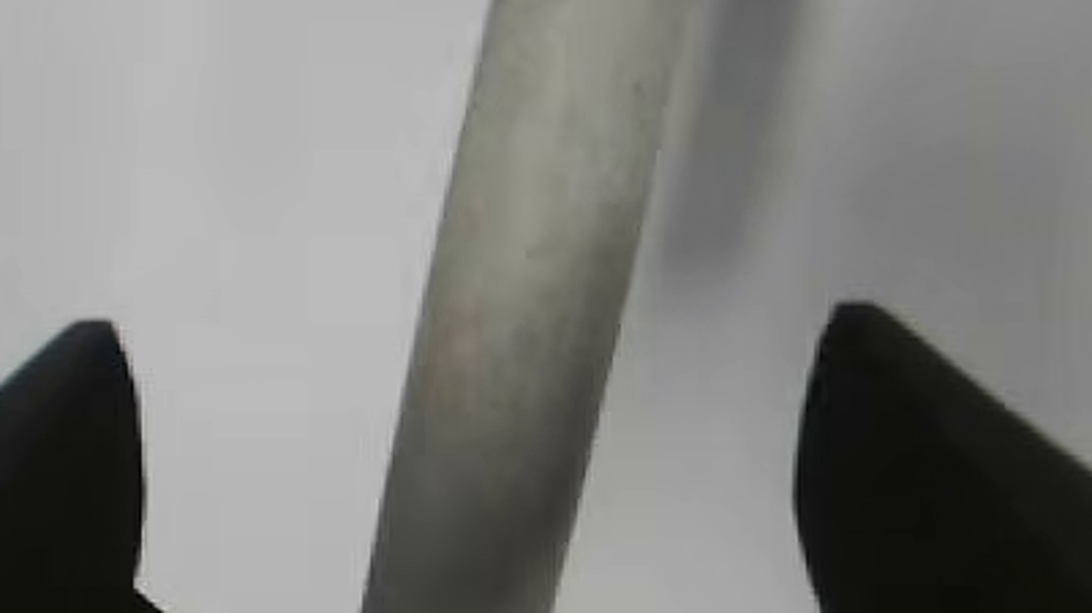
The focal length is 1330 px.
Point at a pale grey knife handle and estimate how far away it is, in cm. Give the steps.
Position in the image: (551, 194)
Edge pixels: (470, 100), (661, 144)
Span in the image = sqrt((661 - 470)**2 + (144 - 100)**2) = 196 px
True span ~ 1.9 cm
Distance = focal length * true span / span in the image = 1330 * 1.9 / 196 = 12.9 cm
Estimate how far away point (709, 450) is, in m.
0.29
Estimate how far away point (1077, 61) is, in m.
0.26
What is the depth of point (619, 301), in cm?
12.9
